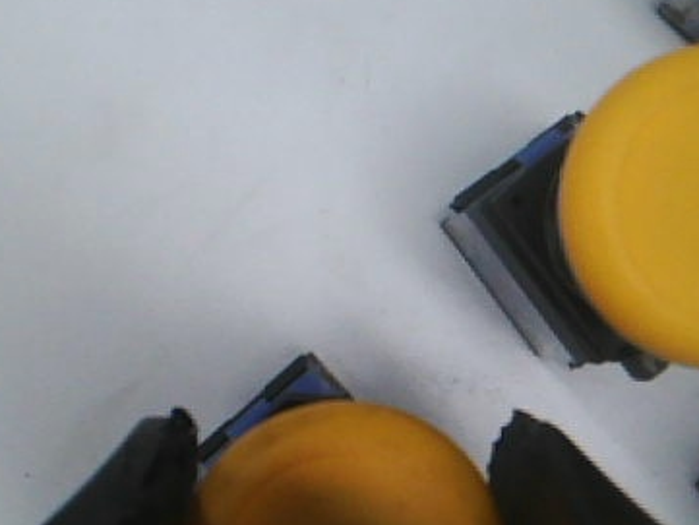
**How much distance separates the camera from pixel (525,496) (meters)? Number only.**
0.101

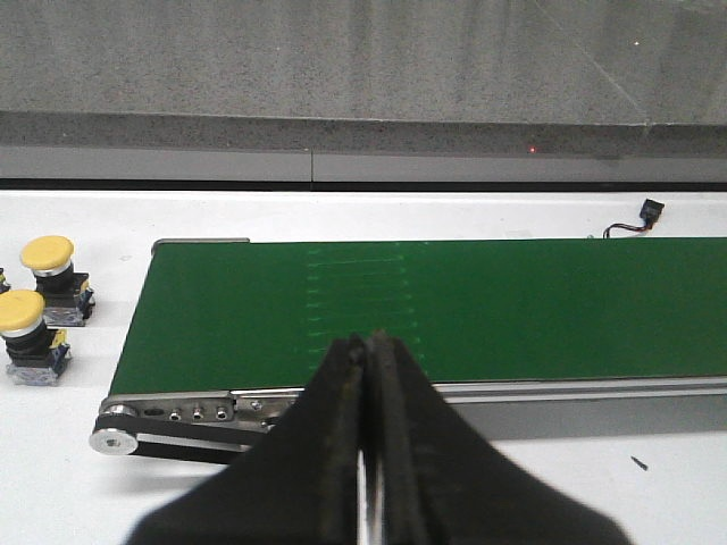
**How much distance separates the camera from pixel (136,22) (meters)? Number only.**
0.773

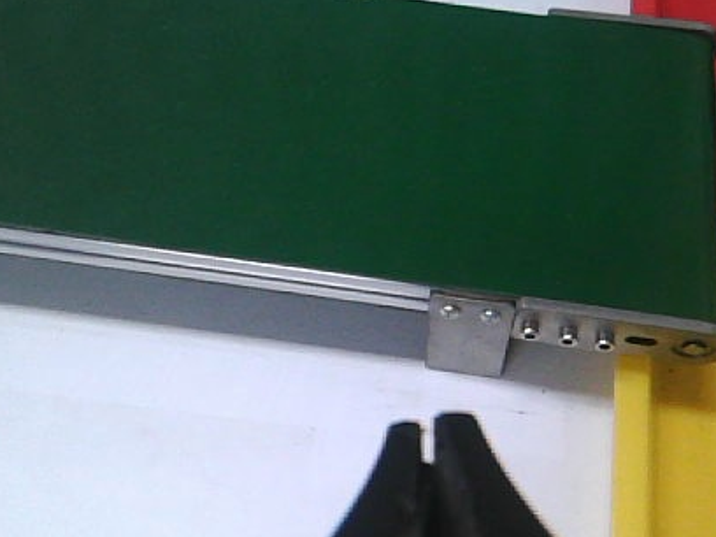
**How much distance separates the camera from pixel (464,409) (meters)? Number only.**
0.374

